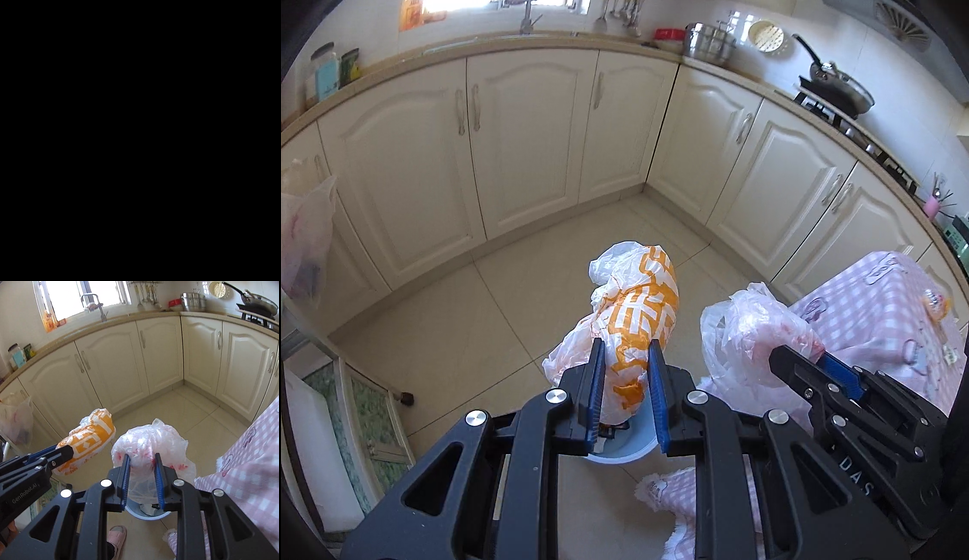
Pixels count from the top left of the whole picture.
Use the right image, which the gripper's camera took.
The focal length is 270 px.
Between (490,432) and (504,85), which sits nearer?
(490,432)

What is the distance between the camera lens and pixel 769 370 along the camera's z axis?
0.444 feet

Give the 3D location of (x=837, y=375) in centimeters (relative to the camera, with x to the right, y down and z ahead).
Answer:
(12.1, 5.4, 10.8)

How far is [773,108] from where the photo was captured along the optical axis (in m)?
0.68

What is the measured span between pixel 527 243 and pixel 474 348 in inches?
18.91

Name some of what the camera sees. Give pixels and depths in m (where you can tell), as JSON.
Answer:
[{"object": "clear bag", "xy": [750, 332]}, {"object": "crumpled orange-and-white plastic bag", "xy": [638, 310], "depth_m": 0.136}, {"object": "tiled floor", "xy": [487, 319], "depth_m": 0.788}]

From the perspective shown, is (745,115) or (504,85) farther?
(745,115)

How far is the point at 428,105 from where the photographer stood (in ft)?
1.34

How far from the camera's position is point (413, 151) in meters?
0.47

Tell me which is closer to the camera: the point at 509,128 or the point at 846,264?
the point at 509,128

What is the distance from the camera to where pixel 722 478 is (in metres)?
0.04

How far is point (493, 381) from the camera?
67.5cm

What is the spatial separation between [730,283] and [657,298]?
3.480 feet

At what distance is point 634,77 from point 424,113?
2.361 ft

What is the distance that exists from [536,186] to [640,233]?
0.51 m

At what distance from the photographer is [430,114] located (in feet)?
1.42

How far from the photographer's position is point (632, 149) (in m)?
1.08

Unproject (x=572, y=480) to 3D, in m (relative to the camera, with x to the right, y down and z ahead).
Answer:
(-0.138, 0.527, 0.547)
